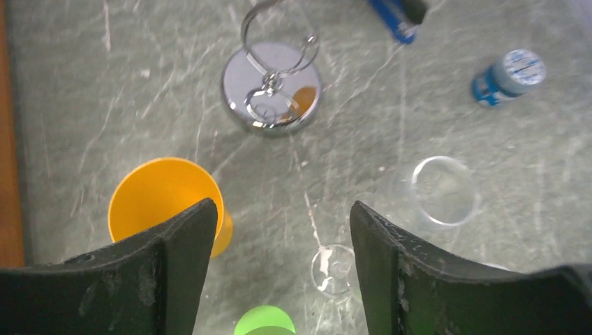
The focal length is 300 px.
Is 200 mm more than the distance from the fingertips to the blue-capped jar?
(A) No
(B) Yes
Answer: A
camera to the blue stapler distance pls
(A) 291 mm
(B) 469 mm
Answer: B
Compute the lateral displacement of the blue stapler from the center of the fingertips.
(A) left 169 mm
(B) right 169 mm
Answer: B
